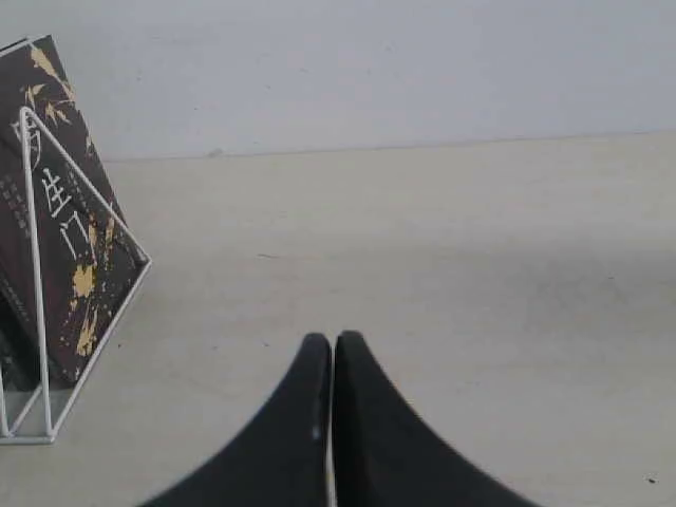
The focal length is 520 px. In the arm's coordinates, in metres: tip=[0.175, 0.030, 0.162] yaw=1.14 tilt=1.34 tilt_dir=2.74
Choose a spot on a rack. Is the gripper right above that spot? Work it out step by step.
Rack: at (41, 306)
Spot straight below the gripper: below the image
Gap right in the image ≈ -0.198 m
Gap up in the image ≈ 0.169 m
Image right, in the arm's axes = (cos(yaw), sin(yaw)) = (cos(1.14), sin(1.14)) = (0.418, 0.909)
Image up, in the arm's axes = (-sin(yaw), cos(yaw)) = (-0.909, 0.418)
Move = gap right × image right + gap up × image up = -0.198 × (0.418, 0.909) + 0.169 × (-0.909, 0.418) = (-0.236, -0.109) m
Target = tip + move = (0.175, 0.030) + (-0.236, -0.109) = (-0.061, -0.079) m
Length of the move = √((-0.236)² + (-0.109)²) = 0.260 m
Lined up (within 0.02 m)? 0.260 ≥ 0.02, so no
